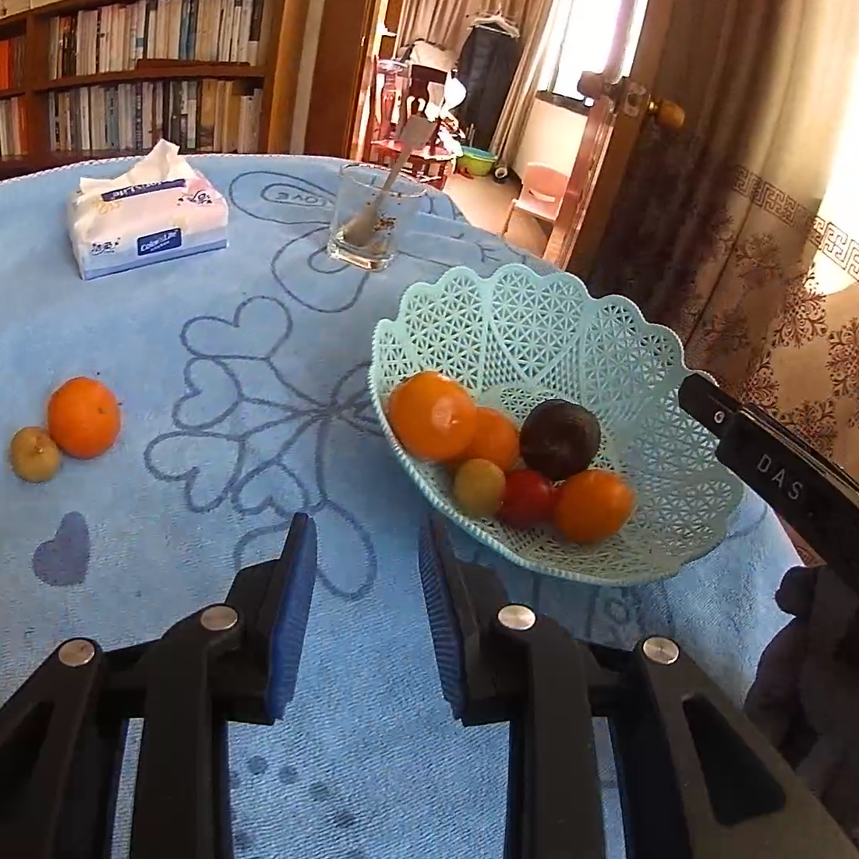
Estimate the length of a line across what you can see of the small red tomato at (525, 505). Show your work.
Physical size: about 2.8 cm
Endpoints: (521, 527), (534, 470)
Apparent size = sqrt((534 - 521)^2 + (527 - 470)^2) = 58 px
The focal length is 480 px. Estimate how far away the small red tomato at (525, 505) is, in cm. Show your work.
Distance = focal length * physical size / apparent size = 480 * 2.8 / 58 = 23.2 cm
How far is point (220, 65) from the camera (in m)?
0.955
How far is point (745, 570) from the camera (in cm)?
20.5
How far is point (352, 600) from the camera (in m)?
0.190
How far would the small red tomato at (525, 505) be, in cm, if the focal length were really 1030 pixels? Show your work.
Distance = focal length * physical size / apparent size = 1030 * 2.8 / 58 = 49.7 cm
